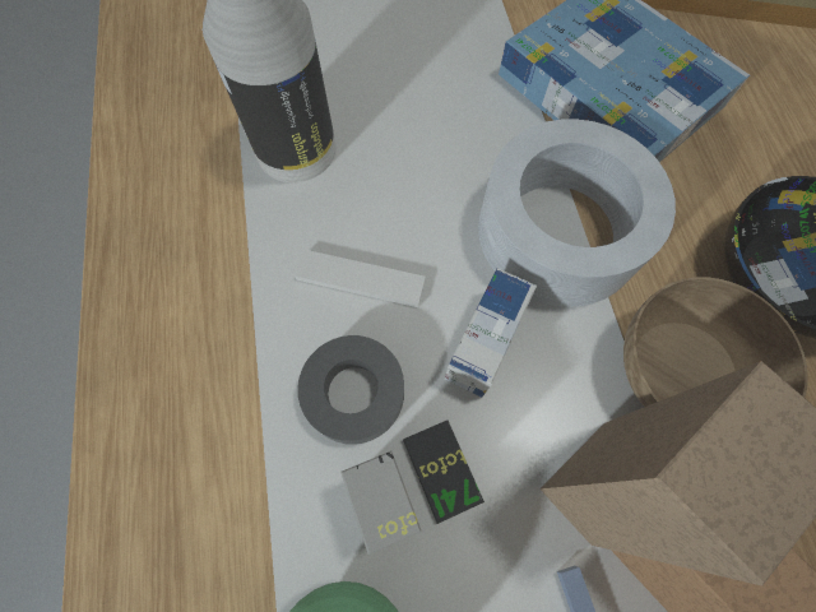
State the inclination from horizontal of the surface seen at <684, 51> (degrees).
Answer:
0°
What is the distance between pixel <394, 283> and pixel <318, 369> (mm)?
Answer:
77 millimetres
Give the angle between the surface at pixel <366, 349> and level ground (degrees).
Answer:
0°
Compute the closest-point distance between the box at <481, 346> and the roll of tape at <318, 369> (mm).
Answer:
26 millimetres
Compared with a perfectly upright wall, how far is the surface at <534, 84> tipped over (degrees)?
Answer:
0°
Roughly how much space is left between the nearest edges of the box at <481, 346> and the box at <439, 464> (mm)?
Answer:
22 millimetres
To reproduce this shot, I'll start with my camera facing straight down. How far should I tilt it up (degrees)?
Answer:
21°
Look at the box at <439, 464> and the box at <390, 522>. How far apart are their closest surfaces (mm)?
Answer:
9 millimetres
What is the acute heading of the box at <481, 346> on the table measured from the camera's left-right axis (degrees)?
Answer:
63°
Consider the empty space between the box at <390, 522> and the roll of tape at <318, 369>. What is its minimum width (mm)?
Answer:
16 millimetres
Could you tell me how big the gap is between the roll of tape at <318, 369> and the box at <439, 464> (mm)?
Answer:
11 millimetres
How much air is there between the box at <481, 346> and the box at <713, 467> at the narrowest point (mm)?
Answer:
60 millimetres
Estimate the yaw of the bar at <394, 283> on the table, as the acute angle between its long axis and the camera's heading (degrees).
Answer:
77°
